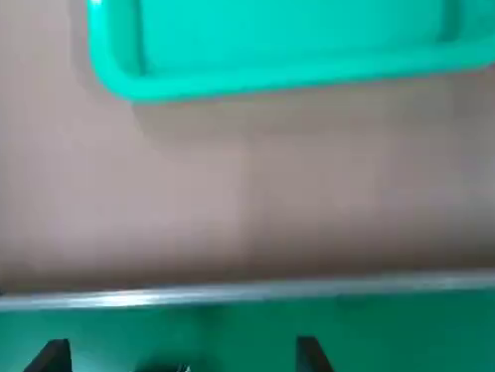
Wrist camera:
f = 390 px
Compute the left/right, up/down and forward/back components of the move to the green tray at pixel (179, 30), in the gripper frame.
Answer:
It's 1.2 cm left, 16.4 cm up and 13.6 cm forward in the gripper's frame.
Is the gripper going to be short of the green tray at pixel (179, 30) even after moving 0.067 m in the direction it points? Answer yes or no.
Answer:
Yes.
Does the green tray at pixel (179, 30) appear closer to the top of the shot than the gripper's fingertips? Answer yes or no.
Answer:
Yes.
